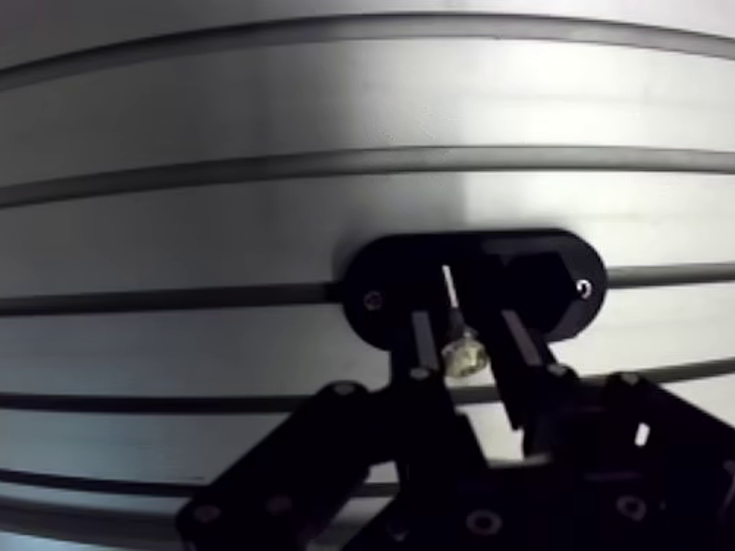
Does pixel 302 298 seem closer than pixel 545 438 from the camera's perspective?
No

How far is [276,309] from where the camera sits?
22.2 centimetres

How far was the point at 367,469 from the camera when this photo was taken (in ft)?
0.440

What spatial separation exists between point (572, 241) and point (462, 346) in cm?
6.9

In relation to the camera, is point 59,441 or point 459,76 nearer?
point 459,76

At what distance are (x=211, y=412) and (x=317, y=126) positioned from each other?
131 millimetres

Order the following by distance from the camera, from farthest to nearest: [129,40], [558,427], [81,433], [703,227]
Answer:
[81,433] → [703,227] → [129,40] → [558,427]

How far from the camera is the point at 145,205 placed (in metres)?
0.206

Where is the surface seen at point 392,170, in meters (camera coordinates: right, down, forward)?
(0.009, -0.039, 0.207)

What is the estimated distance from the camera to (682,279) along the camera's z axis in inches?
8.84

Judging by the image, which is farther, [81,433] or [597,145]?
[81,433]

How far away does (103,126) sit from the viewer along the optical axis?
0.195 meters

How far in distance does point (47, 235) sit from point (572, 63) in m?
0.221

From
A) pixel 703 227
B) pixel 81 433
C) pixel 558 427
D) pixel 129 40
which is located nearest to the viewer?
pixel 558 427

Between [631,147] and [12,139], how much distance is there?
0.825 feet

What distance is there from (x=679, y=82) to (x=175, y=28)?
19.7 centimetres

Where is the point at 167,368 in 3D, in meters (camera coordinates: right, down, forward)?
(-0.086, 0.040, 0.229)

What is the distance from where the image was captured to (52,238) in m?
0.209

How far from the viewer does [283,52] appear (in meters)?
0.189

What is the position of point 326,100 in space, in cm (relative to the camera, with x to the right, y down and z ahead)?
(-1.5, -6.3, 19.5)

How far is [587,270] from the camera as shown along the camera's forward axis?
0.208 m

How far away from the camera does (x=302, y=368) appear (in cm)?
23.0

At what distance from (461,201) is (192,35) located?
0.120m
